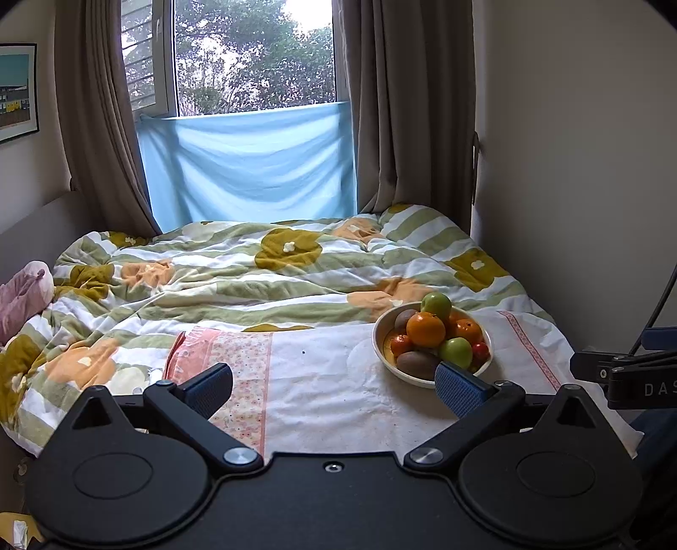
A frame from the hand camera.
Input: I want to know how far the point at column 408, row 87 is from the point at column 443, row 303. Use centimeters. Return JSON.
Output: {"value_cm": 112.6}
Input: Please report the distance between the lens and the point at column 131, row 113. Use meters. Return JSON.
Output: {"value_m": 1.152}
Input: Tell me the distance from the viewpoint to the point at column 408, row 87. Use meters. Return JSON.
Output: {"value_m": 1.133}
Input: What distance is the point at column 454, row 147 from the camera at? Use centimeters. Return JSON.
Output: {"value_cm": 136.9}
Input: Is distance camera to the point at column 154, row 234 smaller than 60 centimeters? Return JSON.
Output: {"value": false}
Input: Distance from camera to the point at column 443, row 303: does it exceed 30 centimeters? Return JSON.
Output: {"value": true}
